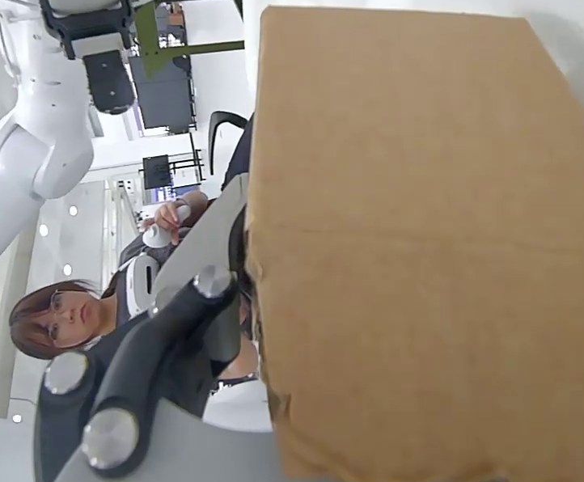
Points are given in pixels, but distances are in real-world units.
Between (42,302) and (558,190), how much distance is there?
1.073 metres

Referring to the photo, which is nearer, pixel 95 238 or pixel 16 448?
pixel 16 448

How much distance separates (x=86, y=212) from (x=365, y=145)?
6708 mm

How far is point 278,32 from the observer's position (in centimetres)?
9.4

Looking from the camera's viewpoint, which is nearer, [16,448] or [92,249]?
[16,448]

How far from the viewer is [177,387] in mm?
73

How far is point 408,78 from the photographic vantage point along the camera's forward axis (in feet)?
0.288

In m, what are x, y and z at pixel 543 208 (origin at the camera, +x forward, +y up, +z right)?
(0.072, 0.006, 0.047)

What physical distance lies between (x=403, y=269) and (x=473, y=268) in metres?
0.012

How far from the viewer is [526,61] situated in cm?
9.2

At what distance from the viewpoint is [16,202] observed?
444 mm

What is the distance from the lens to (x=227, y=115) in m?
0.924

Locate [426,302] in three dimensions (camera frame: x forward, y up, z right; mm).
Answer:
(64, -10, 21)

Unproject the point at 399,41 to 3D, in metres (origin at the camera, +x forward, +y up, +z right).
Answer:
(0.094, 0.052, 0.028)

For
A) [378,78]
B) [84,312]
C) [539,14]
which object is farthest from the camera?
[84,312]

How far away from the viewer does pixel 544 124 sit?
0.267 ft

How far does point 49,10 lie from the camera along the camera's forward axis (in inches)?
6.87

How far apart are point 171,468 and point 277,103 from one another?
0.069 m

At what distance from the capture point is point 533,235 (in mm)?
70

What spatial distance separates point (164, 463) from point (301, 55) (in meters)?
0.087

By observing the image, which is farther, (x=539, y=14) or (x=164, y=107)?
(x=164, y=107)

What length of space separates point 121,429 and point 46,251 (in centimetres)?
656.6

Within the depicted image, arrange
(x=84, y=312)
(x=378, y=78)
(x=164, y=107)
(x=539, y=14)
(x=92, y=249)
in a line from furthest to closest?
(x=92, y=249) > (x=164, y=107) > (x=84, y=312) > (x=539, y=14) > (x=378, y=78)
